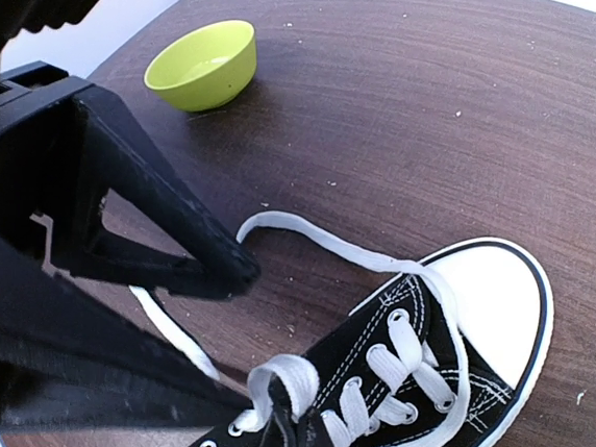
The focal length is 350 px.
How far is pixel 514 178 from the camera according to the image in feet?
0.652

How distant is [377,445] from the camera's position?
0.117m

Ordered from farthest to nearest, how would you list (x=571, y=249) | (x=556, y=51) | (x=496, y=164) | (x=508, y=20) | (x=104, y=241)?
(x=508, y=20) → (x=556, y=51) → (x=496, y=164) → (x=571, y=249) → (x=104, y=241)

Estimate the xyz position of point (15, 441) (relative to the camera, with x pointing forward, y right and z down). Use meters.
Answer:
(0.181, -0.228, 0.174)

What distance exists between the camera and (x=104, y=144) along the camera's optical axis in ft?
0.290

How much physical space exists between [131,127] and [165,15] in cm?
63.7

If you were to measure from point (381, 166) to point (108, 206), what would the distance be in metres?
0.234

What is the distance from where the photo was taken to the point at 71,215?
0.331 feet

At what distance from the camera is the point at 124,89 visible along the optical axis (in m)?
0.418

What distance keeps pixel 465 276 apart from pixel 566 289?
7.9cm

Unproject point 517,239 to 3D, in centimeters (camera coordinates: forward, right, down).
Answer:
(17.8, 12.7, 0.8)

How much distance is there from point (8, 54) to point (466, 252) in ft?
2.261

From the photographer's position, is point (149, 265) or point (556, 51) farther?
point (556, 51)

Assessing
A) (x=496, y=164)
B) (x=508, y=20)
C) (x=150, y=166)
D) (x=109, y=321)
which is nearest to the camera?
(x=109, y=321)

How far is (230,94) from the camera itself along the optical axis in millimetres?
298

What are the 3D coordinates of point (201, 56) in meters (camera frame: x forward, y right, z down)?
(0.339, -0.102, -0.178)

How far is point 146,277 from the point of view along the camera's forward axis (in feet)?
0.371

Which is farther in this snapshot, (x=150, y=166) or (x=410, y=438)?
(x=410, y=438)

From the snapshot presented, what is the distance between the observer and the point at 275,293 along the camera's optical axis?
0.202 metres

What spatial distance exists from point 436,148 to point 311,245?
11.0cm

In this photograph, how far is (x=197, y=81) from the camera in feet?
0.871

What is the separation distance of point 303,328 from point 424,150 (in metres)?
0.143

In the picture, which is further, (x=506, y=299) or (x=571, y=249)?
(x=571, y=249)
